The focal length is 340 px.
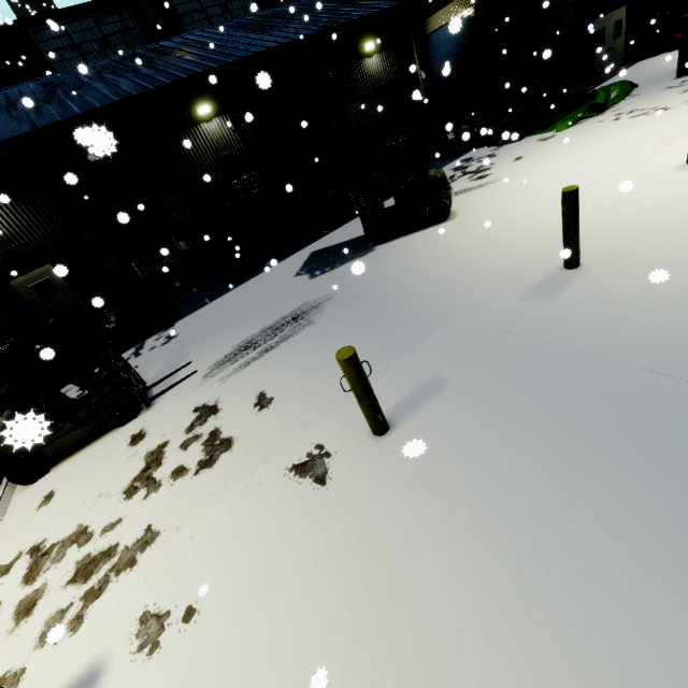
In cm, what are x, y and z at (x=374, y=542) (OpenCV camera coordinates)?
(26, 172, 297)

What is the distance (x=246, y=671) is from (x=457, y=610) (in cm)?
163

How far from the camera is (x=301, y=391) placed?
5.41 metres

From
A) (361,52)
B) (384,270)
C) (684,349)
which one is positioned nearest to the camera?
(684,349)

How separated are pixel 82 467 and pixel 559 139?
16.0 m

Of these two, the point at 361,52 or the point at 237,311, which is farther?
the point at 361,52

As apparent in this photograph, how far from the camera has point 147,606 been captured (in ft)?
10.7

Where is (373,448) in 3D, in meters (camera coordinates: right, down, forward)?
(0.33, 1.16, 3.79)

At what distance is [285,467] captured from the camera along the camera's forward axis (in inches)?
159

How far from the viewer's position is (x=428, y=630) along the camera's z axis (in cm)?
237

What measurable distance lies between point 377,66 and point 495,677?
23.5 meters

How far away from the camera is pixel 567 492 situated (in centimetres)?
273

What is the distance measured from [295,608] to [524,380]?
3.12 m

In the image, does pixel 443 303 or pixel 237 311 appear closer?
pixel 443 303

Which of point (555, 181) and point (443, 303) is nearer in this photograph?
point (443, 303)

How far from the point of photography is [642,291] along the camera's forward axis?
4211 mm

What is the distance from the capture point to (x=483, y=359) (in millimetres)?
4270

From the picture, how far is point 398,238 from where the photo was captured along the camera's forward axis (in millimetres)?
9602

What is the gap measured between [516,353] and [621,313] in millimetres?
1279

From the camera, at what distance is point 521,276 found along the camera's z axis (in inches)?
215

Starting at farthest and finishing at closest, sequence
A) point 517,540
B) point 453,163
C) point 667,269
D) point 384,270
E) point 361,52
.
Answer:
point 361,52
point 453,163
point 384,270
point 667,269
point 517,540

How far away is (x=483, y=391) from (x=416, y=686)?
2602mm

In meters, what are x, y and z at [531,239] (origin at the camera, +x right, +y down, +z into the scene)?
(3.64, -2.03, 6.68)
